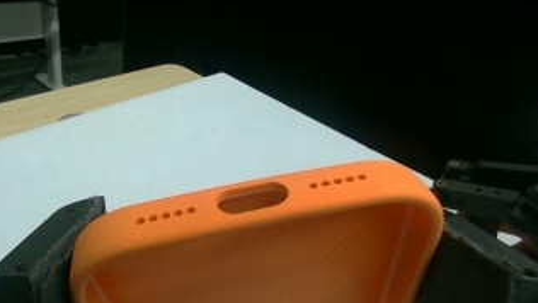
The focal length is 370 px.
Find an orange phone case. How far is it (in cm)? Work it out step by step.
Position in the image: (244, 281)
Opposite edges: (70, 280), (419, 280)
Span in the image = 419 - 70 = 349 px
Physical span: about 7.5 cm
Depth = focal length * physical span / span in the image = 370 * 7.5 / 349 = 8.0 cm
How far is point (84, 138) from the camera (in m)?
0.369
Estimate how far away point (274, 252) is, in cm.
7.9
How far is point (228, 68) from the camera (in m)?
1.404
